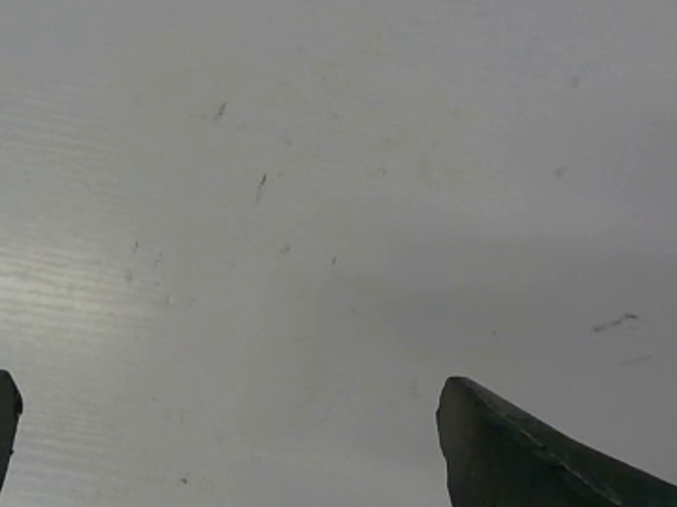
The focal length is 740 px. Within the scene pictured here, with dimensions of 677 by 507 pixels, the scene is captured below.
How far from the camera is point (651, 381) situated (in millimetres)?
298

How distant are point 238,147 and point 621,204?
15.6 cm

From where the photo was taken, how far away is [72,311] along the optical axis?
289mm

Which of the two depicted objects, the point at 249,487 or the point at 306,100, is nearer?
the point at 249,487

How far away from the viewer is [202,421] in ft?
0.93

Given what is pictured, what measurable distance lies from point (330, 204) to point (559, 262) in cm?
9.3

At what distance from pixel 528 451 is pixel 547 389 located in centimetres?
20.0

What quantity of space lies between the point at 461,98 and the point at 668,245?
101 mm

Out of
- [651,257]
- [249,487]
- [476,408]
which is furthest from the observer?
[651,257]

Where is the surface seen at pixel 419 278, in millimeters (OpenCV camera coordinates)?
(32, 10, 301)

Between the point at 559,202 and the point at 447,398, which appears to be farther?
the point at 559,202

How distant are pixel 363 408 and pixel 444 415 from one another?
0.14m

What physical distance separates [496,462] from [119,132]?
9.35 inches

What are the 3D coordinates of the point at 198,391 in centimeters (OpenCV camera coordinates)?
(-5.5, 5.4, 28.6)

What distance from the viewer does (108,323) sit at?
11.39 inches

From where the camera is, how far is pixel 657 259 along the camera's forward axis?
30.8 centimetres

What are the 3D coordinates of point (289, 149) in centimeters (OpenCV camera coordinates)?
(-2.1, -4.2, 30.8)

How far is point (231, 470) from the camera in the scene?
0.921ft

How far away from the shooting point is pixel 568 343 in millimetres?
299

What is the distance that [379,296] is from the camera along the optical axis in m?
0.30

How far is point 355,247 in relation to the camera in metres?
0.30

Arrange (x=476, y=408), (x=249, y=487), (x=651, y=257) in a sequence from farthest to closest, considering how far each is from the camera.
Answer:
1. (x=651, y=257)
2. (x=249, y=487)
3. (x=476, y=408)
